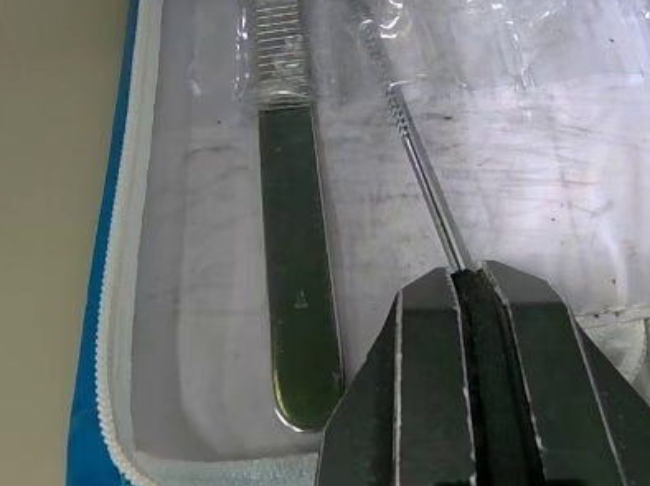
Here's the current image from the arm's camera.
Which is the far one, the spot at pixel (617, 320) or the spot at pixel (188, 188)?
Probably the spot at pixel (188, 188).

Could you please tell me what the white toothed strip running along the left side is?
It is a zipper along the edge of a case.

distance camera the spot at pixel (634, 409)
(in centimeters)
Its depth is about 6 cm.

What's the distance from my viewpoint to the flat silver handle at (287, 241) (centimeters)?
The flat silver handle at (287, 241) sits about 11 cm away.

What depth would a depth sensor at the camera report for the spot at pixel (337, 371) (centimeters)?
Estimated at 10 cm.

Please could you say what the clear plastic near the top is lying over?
The clear plastic is over the upper parts of the two metal tools.

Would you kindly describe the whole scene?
An open case with a blue edge, a white zipper and a scuffed pale lining holds two metal tools, one flat and wide and the other thin and rod-like. Clear plastic covers their upper parts. A dark gripper with worn, pale edges reaches in from the bottom right, at the lower end of the thin tool.

